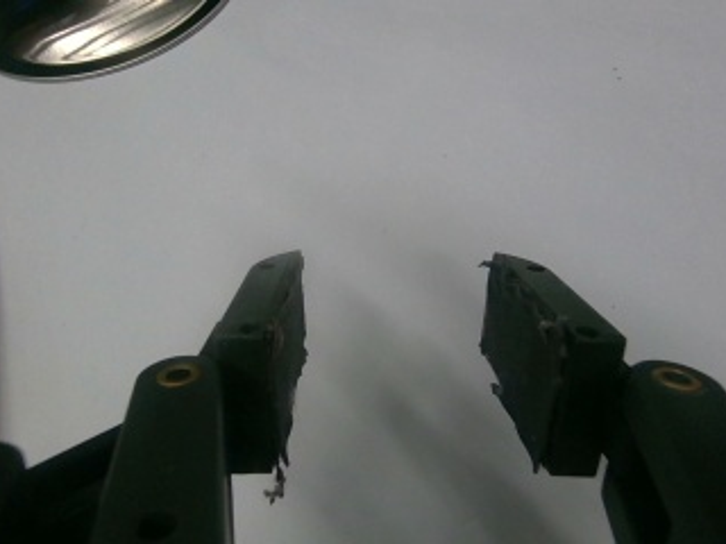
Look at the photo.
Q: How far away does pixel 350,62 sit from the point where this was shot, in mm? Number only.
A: 213
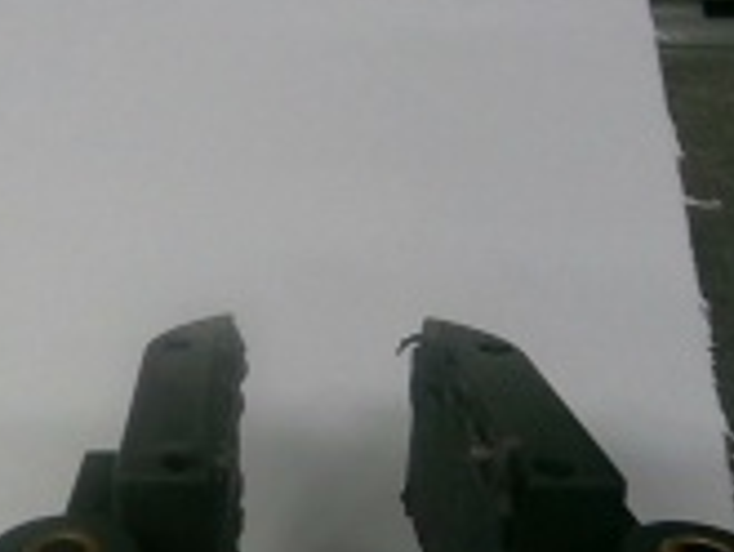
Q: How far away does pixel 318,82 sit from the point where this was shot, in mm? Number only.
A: 187
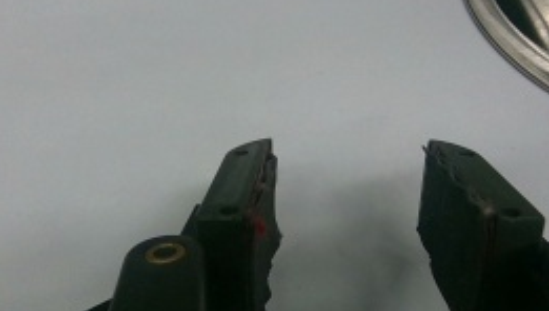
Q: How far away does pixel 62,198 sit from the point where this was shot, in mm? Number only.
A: 130
